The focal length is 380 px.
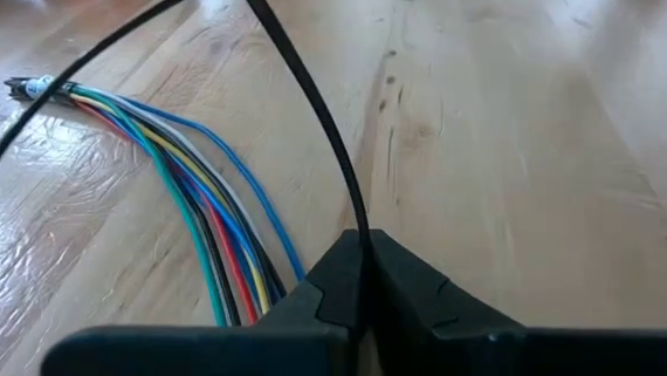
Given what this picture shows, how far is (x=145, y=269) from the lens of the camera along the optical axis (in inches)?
5.19

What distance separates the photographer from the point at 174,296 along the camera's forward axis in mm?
125

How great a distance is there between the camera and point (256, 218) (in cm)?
14.7

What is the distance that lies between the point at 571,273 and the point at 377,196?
7.4 cm

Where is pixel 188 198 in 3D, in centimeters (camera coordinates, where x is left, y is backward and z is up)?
(5.7, -14.8, -0.4)

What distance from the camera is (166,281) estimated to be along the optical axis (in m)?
0.129

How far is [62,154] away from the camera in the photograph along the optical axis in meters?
0.170

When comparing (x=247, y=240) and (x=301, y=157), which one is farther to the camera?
(x=301, y=157)

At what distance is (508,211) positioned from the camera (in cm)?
15.2

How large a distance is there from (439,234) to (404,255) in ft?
0.201

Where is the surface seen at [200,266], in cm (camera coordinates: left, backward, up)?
(4.7, -13.2, -2.8)

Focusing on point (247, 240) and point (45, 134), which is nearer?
point (247, 240)

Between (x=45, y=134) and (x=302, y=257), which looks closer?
(x=302, y=257)

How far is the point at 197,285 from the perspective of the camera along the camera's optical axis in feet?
0.419

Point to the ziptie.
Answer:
[317, 103]

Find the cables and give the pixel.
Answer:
(181, 192)

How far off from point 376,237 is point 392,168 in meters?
0.073

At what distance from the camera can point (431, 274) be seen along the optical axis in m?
0.078

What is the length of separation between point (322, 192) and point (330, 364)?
0.123 meters
